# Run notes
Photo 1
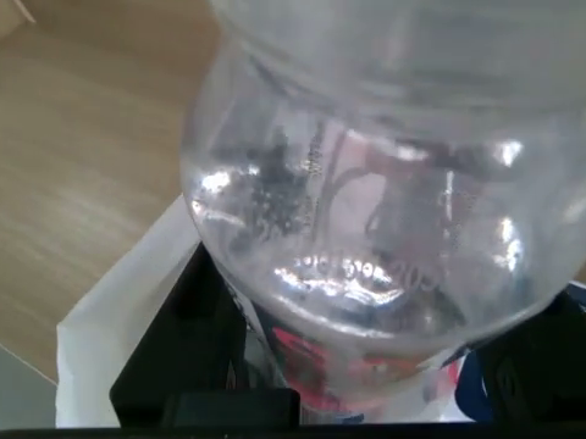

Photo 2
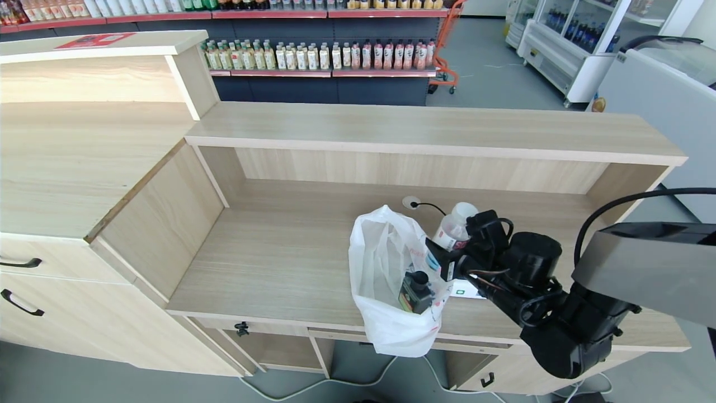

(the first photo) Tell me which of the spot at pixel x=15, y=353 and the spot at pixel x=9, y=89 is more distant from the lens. The spot at pixel x=9, y=89 is more distant.
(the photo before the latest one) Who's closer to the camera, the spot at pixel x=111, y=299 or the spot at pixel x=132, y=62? Going with the spot at pixel x=111, y=299.
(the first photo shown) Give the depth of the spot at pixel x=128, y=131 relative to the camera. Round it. Around 17 in.
